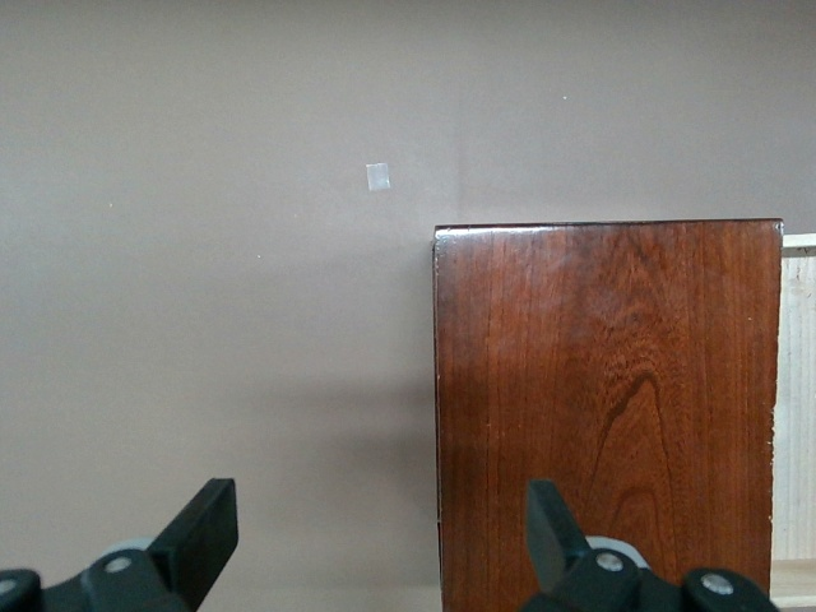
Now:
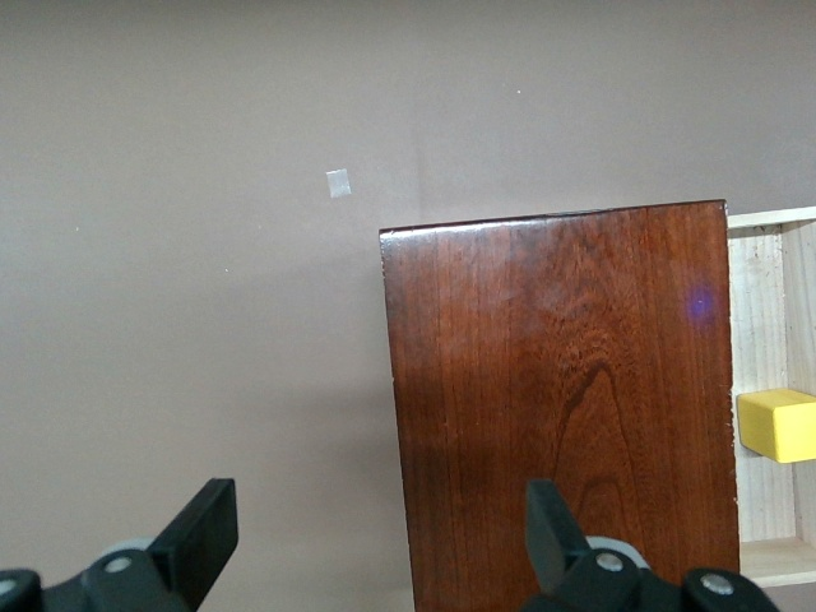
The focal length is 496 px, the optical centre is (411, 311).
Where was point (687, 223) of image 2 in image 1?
[743, 240]
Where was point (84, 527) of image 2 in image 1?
[98, 505]
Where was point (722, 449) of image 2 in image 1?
[760, 467]
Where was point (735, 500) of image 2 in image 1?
[769, 518]
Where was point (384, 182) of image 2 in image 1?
[424, 179]
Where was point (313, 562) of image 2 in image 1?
[325, 555]
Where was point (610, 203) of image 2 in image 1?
[647, 215]
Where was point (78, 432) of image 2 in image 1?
[97, 410]
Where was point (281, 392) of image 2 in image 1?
[305, 382]
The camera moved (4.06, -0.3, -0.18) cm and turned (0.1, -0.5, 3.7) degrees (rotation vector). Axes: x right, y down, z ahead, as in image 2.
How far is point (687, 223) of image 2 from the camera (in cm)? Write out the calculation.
Same point in image 1: (743, 240)
Lens distortion: small
With the camera's turn undone = (743, 240) rotated by (-0.1, 0.5, -3.7) degrees = (744, 219)
Shift in x = 744 - 687 = 57 px
Pixels from centre = 744 - 411 = 333 px
Depth = (focal length × move right - pixels from centre × move ahead) / shift = (496 × 4.06 - 333 × (-0.18)) / 57 = (2013.76 - (-59.94)) / 57 = 2073.7 / 57 = 36.4 cm
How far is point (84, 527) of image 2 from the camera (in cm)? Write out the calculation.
Same point in image 1: (98, 505)
Lens distortion: small
With the camera's turn undone = (98, 505) rotated by (-0.1, 0.5, -3.7) degrees = (117, 525)
Shift in x = 117 - 84 = 33 px
Pixels from centre = 117 - 411 = -294 px
Depth = (focal length × move right - pixels from centre × move ahead) / shift = (496 × 4.06 - (-294) × (-0.18)) / 33 = (2013.76 - 52.92) / 33 = 1960.84 / 33 = 59.4 cm
